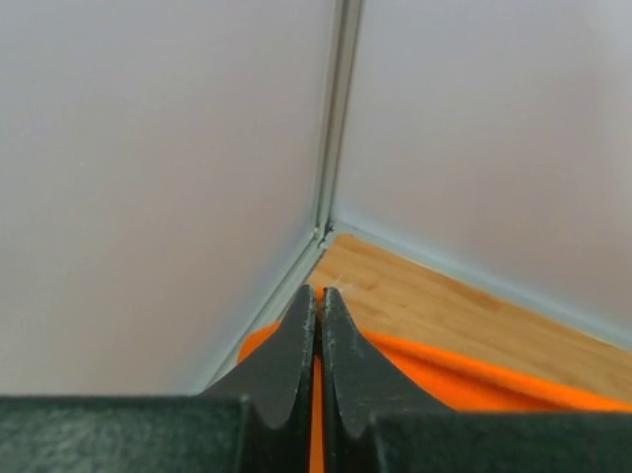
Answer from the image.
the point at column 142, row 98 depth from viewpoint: 40.5 centimetres
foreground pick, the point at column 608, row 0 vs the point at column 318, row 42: the point at column 608, row 0
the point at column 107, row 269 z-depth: 45.0 centimetres
